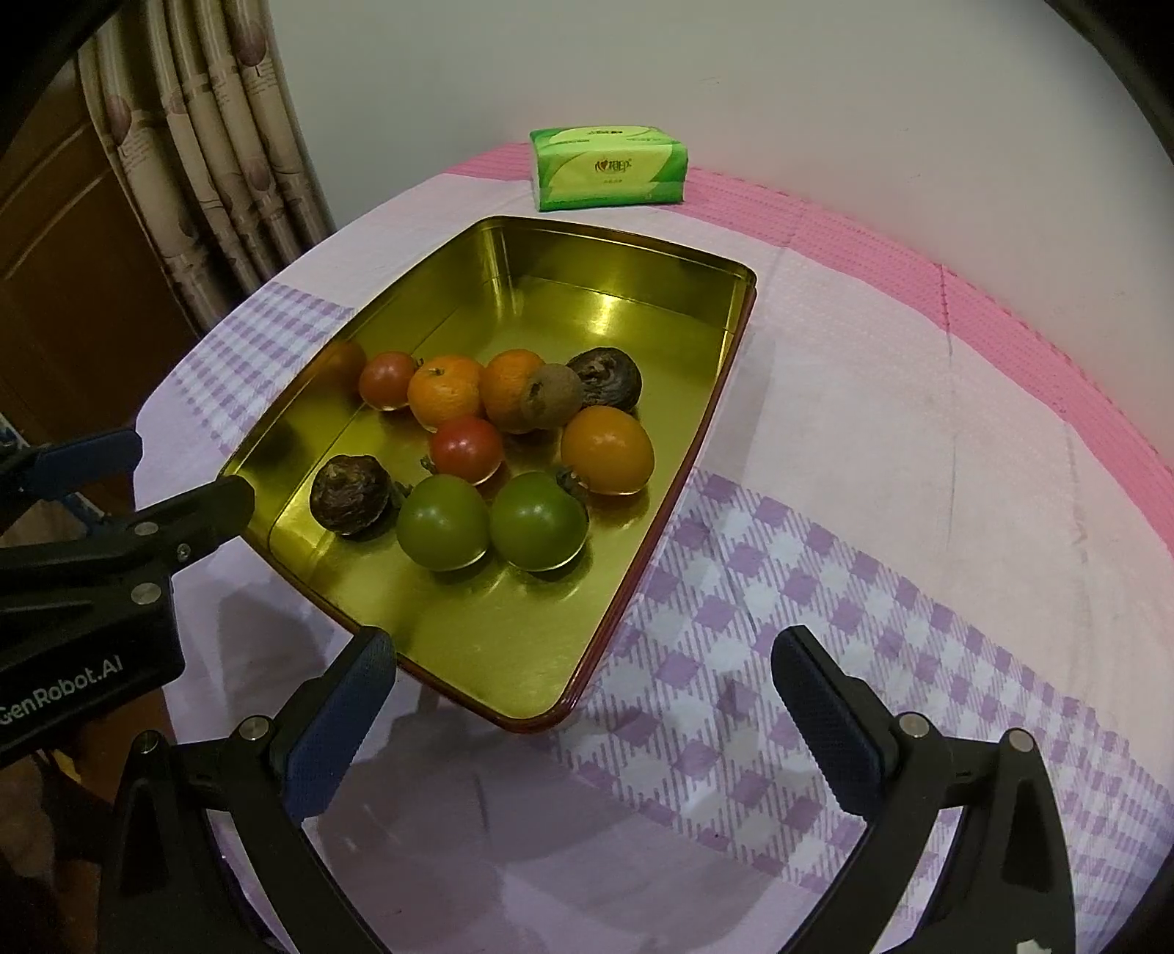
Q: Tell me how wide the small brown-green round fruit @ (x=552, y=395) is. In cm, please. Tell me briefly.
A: Approximately 2.7 cm.
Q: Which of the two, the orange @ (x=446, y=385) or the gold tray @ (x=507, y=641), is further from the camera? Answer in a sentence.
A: The orange is further away.
